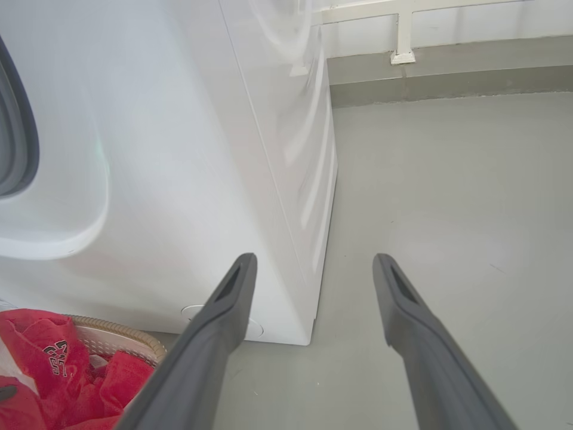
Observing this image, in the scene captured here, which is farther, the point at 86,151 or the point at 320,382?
the point at 320,382

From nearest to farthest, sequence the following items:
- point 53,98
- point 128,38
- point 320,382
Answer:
point 128,38, point 53,98, point 320,382

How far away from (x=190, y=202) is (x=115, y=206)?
0.235ft

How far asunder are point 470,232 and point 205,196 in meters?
0.507

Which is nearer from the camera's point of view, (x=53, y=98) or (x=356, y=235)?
(x=53, y=98)

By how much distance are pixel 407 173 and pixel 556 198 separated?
0.296m

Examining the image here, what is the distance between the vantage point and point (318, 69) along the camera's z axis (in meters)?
0.469

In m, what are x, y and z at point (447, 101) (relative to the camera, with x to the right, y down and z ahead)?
(0.485, -0.342, 0.876)

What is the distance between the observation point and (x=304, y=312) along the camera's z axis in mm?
374

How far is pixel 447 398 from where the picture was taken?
5.3 centimetres

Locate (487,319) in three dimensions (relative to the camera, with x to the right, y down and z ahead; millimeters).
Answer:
(298, 154, 401)

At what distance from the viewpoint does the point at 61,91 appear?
20.7 centimetres

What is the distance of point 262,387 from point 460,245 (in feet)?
1.359

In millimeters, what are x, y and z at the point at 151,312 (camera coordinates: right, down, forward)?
(-189, 137, 410)

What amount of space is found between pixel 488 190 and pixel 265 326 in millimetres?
539

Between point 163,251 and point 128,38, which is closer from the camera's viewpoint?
point 128,38

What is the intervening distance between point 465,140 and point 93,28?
0.809 m

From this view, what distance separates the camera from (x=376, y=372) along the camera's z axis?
382 millimetres

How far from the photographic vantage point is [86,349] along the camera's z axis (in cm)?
39.5

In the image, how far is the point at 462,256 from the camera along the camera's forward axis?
489 mm

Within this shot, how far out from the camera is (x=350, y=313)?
456 millimetres

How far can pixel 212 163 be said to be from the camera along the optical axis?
20.2 centimetres

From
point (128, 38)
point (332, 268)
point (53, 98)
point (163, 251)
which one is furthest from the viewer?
point (332, 268)
